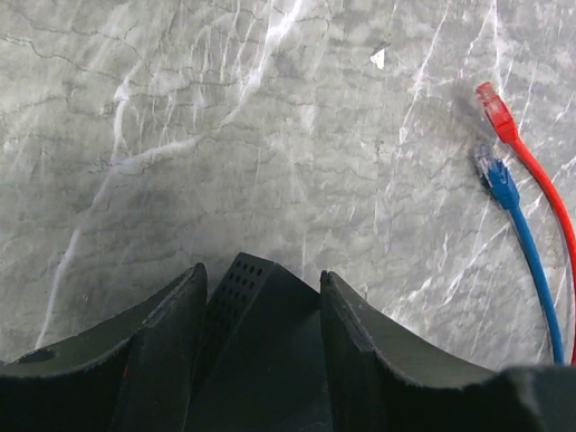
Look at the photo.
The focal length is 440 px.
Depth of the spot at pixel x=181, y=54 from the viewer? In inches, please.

~5.7 in

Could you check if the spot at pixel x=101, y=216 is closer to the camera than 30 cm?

yes

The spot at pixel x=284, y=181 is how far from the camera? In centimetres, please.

~16.9 cm

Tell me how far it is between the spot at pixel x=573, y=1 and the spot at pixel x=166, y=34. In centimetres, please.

~26.7 cm

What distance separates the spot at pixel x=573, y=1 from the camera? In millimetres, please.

~278 mm

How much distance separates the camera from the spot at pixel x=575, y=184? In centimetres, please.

~29.8 cm

